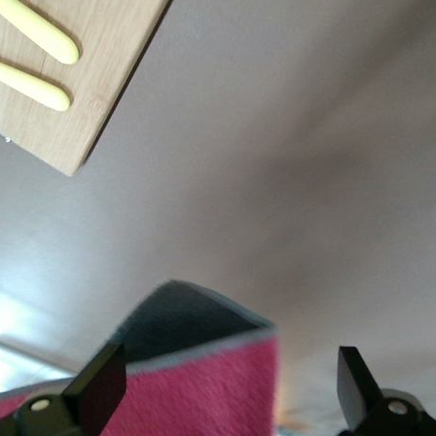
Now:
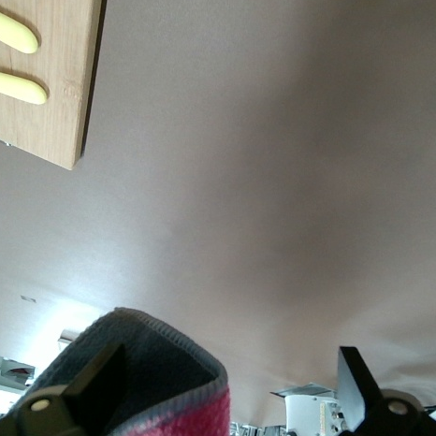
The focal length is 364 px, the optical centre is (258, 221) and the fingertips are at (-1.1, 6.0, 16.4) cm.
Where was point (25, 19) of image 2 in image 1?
[72, 33]
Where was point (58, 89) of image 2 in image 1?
[83, 100]
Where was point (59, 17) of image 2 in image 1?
[108, 38]
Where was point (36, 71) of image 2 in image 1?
[65, 80]
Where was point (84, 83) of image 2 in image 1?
[112, 100]
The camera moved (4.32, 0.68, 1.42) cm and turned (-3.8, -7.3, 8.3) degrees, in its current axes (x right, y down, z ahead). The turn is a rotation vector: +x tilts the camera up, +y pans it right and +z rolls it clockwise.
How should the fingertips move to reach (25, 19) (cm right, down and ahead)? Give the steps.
Same point in image 1: (72, 33)
Lens distortion: small
Without the rotation = (72, 33) rotated by (3.8, 7.3, -8.3) degrees = (96, 39)
Disparity in x = 96 - 25 = 71 px
Pixels from centre = 96 - 258 = -162 px
Depth = (focal length * move right - pixels from centre * move ahead) / disparity = (364 * 4.32 - (-162) * 1.42) / 71 = (1572.48 - (-230.04)) / 71 = 1802.52 / 71 = 25.4 cm
Right of the camera ~ -16.5 cm
Down from the camera ~ -14.3 cm
From the fingertips = (right, down, depth) - fingertips = (-16.5, -14.3, 25.4) - (-1.1, 6.0, 16.4) = (-15.4, -20.3, 9.0) cm
If I closed now, would that point be between the fingertips? no
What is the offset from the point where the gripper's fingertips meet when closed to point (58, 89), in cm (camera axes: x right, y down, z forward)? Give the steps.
Same point in image 1: (83, 100)
Lens distortion: small
Without the rotation = (83, 100) rotated by (3.8, 7.3, -8.3) degrees = (117, 103)
Disparity in x = 117 - 58 = 59 px
Pixels from centre = 117 - 258 = -141 px
Depth = (focal length * move right - pixels from centre * move ahead) / disparity = (364 * 4.32 - (-141) * 1.42) / 59 = (1572.48 - (-200.22)) / 59 = 1772.7 / 59 = 30.0 cm
Right of the camera ~ -16.7 cm
Down from the camera ~ -11.0 cm
From the fingertips = (right, down, depth) - fingertips = (-16.7, -11.0, 30.0) - (-1.1, 6.0, 16.4) = (-15.6, -17.0, 13.6) cm
If I closed now, would that point be between the fingertips? no
